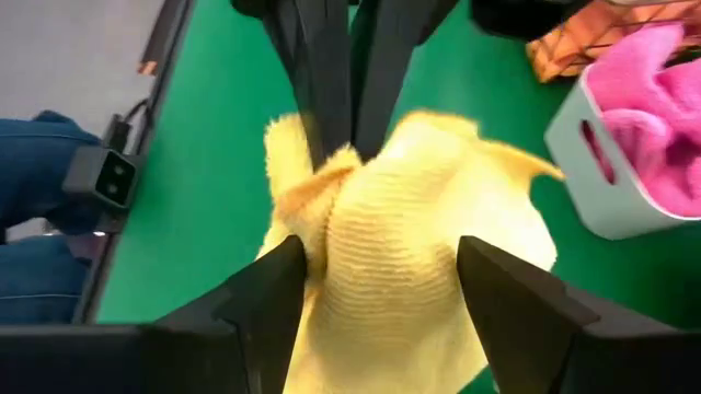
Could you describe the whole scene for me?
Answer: A yellow cloth is bunched up between dark gripper fingers above a green surface. Off to the right are a white container with pink cloth in it and an orange basket, partly cut off. On the left, beyond the edge of the surface, there is some blue denim and a dark box-shaped fitting.
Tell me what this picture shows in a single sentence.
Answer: It shows a close-up of black gripper fingers around a crumpled piece of fabric, with containers and a bit of denim clothing in the background.
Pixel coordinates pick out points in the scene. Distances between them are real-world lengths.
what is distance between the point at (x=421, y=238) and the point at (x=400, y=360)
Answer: 4.0 centimetres.
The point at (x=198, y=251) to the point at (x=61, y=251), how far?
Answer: 32.3 centimetres.
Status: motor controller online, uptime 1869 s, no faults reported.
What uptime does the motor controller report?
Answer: The motor controller reports an uptime of 1869 s.
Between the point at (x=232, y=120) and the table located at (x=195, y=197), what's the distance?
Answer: 9.0 centimetres.
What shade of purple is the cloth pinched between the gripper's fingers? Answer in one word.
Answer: Yellow
